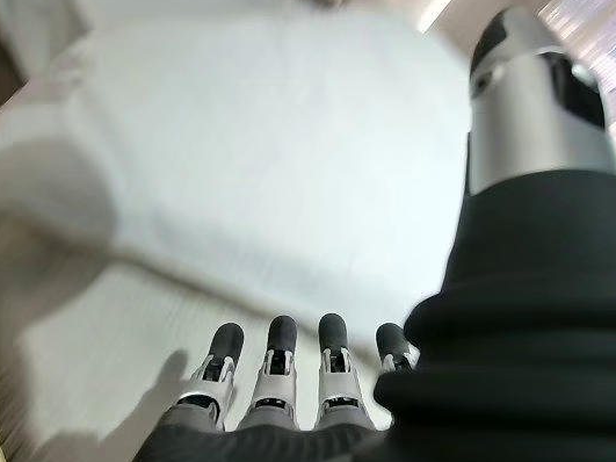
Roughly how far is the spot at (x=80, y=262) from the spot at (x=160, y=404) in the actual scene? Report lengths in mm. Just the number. 166
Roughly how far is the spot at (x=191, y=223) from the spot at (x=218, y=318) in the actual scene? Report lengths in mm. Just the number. 99
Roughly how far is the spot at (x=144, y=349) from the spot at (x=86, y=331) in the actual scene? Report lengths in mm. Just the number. 62
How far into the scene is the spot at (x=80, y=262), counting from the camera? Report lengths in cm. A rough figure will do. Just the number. 37
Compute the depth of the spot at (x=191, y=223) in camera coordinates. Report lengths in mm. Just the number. 342
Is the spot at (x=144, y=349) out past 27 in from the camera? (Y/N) N.
